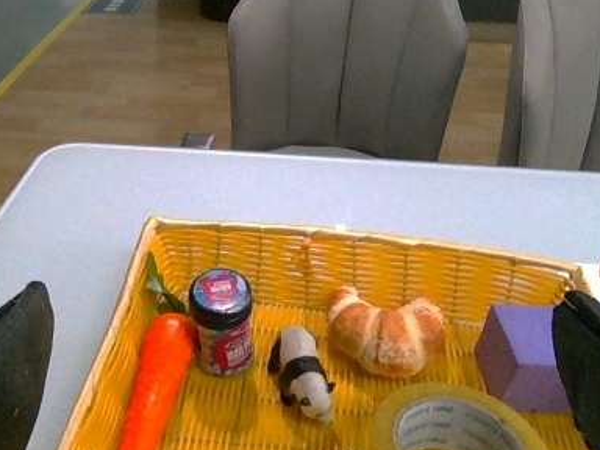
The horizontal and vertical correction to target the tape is 14.7 centimeters to the right and 29.1 centimeters down.
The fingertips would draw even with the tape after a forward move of 20.8 centimeters.
